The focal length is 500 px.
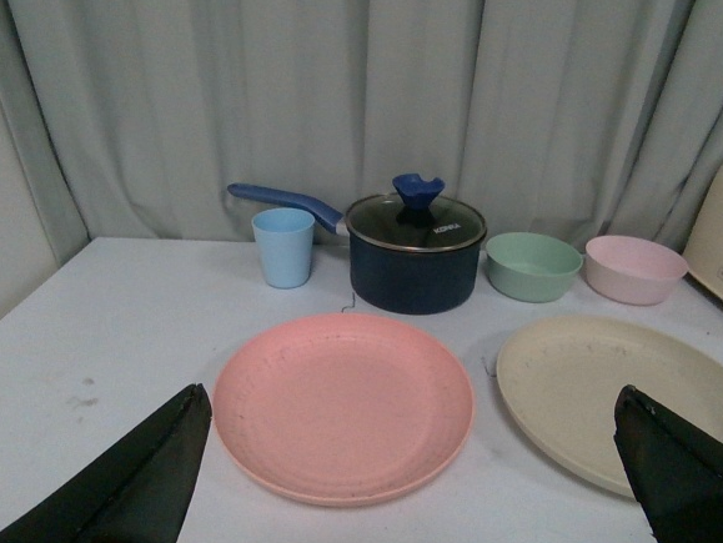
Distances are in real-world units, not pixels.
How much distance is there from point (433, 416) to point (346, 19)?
441mm

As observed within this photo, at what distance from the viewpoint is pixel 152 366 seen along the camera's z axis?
501 millimetres

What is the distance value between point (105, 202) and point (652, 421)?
30.07 inches

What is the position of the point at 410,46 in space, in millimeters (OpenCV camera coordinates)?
(55, -256, 573)

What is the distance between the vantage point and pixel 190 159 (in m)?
0.66

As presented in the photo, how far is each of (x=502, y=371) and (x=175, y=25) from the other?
516mm

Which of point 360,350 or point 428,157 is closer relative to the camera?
point 360,350

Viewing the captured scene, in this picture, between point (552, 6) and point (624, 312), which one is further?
point (624, 312)

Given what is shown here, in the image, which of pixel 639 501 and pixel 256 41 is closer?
pixel 639 501

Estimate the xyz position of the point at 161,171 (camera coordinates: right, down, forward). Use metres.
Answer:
(-0.273, -0.136, 0.680)

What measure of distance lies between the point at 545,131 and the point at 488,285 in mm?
203

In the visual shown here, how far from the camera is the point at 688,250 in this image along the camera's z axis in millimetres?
664

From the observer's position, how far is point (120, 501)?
6.8 centimetres

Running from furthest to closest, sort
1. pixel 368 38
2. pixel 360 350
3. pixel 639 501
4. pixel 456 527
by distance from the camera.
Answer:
pixel 368 38, pixel 360 350, pixel 456 527, pixel 639 501

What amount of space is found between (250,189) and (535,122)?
0.37m

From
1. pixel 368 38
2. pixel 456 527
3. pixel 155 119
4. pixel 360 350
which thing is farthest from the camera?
pixel 155 119

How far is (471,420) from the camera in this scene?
40.0 centimetres

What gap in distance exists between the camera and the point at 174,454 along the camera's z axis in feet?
0.27

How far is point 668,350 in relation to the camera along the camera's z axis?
50.5 cm

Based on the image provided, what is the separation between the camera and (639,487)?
9.1 centimetres

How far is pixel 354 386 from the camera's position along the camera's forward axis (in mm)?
475

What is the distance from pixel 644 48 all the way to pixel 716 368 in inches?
14.21

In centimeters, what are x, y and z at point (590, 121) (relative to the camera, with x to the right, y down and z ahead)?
(28.7, -18.8, 63.0)
